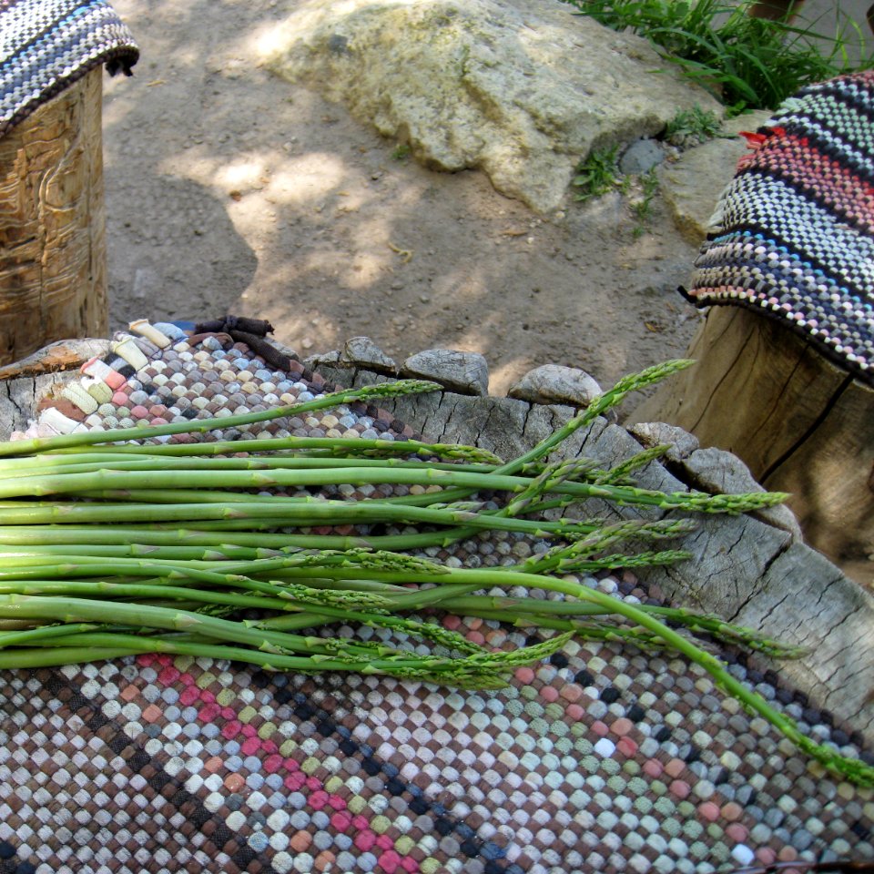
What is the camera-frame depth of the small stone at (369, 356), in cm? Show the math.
Edges: (341, 350), (396, 364)
Actual size across the line of sight ≈ 3.0 cm
Apparent size = √((396 - 341)² + (364 - 350)²) = 57 px
Focal length ≈ 1290 px
Depth = focal length · actual size / apparent size = 1290 · 3.0 / 57 = 67.9 cm
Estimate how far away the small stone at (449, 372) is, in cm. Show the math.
Edges: (402, 365), (488, 376)
Actual size across the line of sight ≈ 4.6 cm
Apparent size = √((488 - 402)² + (376 - 365)²) = 87 px
Depth = focal length · actual size / apparent size = 1290 · 4.6 / 87 = 68.2 cm
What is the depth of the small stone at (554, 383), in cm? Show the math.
Edges: (512, 385), (601, 394)
Actual size across the line of sight ≈ 4.7 cm
Apparent size = √((601 - 512)² + (394 - 385)²) = 89 px
Depth = focal length · actual size / apparent size = 1290 · 4.7 / 89 = 68.1 cm
